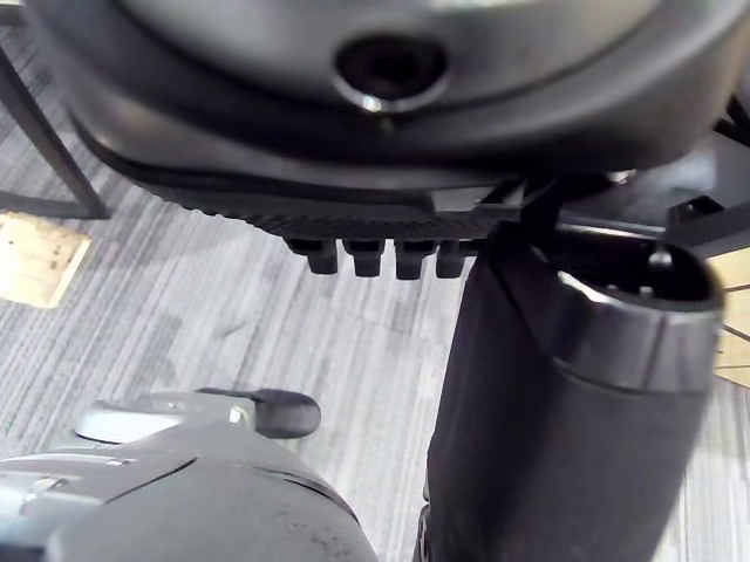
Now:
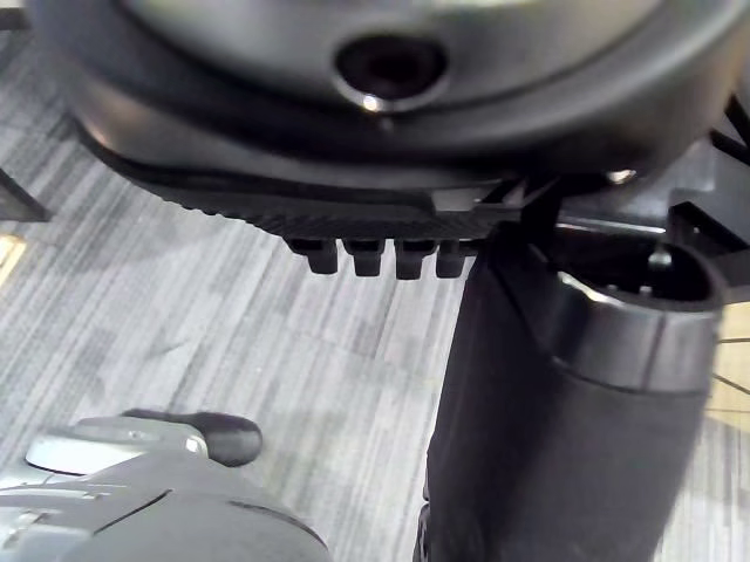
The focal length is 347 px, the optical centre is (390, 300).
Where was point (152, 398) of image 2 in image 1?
[219, 378]
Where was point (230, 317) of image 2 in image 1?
[281, 301]
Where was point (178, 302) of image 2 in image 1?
[234, 289]
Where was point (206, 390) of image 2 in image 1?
[266, 369]
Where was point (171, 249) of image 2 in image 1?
[224, 241]
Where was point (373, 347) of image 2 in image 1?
[410, 324]
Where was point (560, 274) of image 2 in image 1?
on the gripper
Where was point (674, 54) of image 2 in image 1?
on the gripper
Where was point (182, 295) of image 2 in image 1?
[237, 283]
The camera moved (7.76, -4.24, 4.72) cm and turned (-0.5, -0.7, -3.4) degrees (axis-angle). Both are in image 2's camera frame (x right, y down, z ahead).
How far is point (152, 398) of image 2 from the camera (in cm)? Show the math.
In image 1: (219, 378)
Lens distortion: small
Without the rotation = (219, 378) rotated by (0.5, 0.7, 3.4) degrees = (220, 364)
Shift in x = 220 - 152 = 68 px
Pixels from centre = 220 - 390 = -170 px
Depth = (focal length * move right - pixels from centre * move ahead) / shift = (347 * 7.76 - (-170) * 4.72) / 68 = (2692.72 - (-802.4)) / 68 = 3495.12 / 68 = 51.4 cm
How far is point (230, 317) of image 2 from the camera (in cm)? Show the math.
In image 1: (281, 301)
Lens distortion: small
Without the rotation = (281, 301) rotated by (0.5, 0.7, 3.4) degrees = (286, 292)
Shift in x = 286 - 230 = 56 px
Pixels from centre = 286 - 390 = -104 px
Depth = (focal length * move right - pixels from centre * move ahead) / shift = (347 * 7.76 - (-104) * 4.72) / 56 = (2692.72 - (-490.88)) / 56 = 3183.6 / 56 = 56.9 cm
